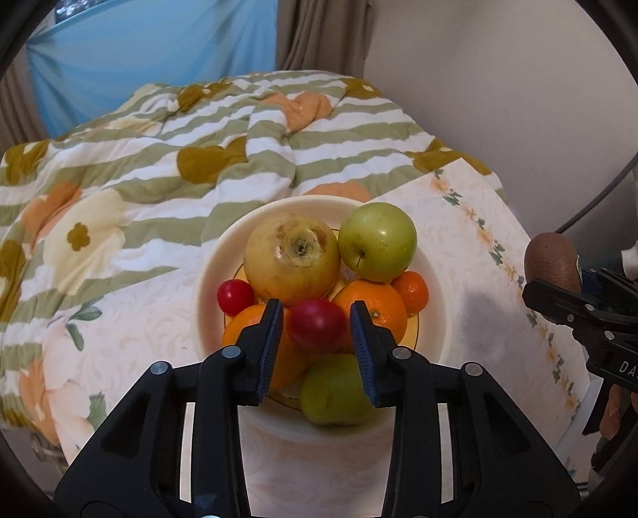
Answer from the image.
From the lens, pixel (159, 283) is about 0.20 m away.
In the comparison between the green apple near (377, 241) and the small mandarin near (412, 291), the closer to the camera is the green apple.
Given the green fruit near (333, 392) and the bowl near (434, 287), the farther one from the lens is the bowl.
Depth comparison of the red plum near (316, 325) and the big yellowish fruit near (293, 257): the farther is the big yellowish fruit.
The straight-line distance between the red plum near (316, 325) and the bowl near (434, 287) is 0.12 m.
